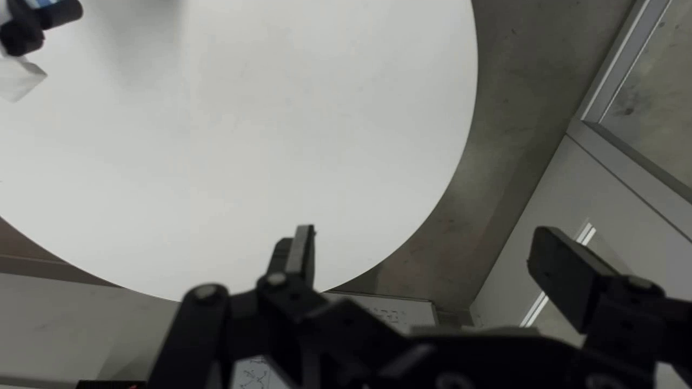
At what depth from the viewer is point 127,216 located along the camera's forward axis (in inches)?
29.18

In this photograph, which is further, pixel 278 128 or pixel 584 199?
pixel 584 199

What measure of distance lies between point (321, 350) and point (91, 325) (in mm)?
1992

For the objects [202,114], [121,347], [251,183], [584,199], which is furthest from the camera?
[121,347]

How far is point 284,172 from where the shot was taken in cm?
68.0

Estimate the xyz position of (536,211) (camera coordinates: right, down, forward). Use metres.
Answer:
(0.691, 0.056, 1.454)

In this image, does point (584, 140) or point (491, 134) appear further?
point (491, 134)

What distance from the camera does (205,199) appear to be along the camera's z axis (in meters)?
0.715

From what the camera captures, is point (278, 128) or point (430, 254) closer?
point (278, 128)

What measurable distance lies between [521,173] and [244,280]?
1092 millimetres

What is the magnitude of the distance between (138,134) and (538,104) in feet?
3.923

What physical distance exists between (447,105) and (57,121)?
624 millimetres

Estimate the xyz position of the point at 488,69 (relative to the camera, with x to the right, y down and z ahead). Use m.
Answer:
(0.445, -0.401, 1.253)

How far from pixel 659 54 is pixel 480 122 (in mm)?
524

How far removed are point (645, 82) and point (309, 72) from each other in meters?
1.156

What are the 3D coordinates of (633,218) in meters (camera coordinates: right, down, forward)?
(0.736, 0.056, 1.025)

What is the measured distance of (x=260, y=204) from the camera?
71.6 cm

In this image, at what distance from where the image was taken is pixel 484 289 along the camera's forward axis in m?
1.732

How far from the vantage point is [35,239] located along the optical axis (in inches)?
30.62

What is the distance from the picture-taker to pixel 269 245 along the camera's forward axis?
2.514 ft

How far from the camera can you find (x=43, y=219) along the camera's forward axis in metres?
0.749

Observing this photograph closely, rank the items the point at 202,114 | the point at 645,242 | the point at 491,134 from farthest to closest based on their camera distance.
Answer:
the point at 491,134
the point at 645,242
the point at 202,114

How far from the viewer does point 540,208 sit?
1.427m
